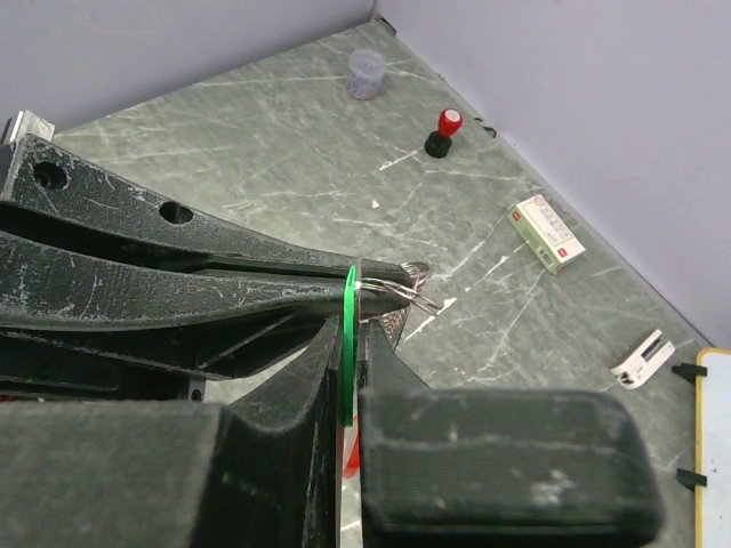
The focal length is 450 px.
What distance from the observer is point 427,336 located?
1.928 ft

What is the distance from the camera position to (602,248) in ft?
2.36

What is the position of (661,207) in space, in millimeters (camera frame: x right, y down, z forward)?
(420, -93, 649)

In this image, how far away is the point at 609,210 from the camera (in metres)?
0.72

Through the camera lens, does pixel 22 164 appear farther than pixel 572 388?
No

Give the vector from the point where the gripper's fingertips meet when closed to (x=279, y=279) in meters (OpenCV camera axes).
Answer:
(-0.029, -0.014, 0.005)

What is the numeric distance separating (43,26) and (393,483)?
2.251 ft

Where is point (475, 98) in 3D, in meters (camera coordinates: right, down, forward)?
(0.182, -0.309, 0.802)

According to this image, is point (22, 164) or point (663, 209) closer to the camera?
point (22, 164)

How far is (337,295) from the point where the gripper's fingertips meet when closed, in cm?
1.3

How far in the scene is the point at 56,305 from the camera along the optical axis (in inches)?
4.52

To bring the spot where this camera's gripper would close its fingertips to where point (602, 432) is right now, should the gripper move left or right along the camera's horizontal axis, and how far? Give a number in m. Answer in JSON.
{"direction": "right", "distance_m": 0.020}

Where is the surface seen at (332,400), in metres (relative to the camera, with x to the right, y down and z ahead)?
(-0.007, 0.023, 0.079)

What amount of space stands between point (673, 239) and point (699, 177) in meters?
0.11

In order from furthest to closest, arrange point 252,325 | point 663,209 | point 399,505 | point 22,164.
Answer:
point 663,209, point 252,325, point 22,164, point 399,505

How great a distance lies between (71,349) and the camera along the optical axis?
0.446ft

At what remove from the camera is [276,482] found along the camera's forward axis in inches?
1.88

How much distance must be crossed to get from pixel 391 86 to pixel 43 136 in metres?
0.71

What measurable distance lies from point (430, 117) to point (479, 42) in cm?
14.1

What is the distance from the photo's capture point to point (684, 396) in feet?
2.07

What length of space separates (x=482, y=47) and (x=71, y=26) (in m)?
0.58

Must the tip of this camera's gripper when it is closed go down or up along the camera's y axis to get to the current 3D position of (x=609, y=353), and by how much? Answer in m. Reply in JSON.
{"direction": "down", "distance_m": 0.101}

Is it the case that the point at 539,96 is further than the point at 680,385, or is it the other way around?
the point at 539,96

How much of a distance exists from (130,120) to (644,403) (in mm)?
823

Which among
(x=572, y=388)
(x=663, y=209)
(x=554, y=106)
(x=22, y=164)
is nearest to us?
(x=22, y=164)

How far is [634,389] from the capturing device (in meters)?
0.62

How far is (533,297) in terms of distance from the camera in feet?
2.13
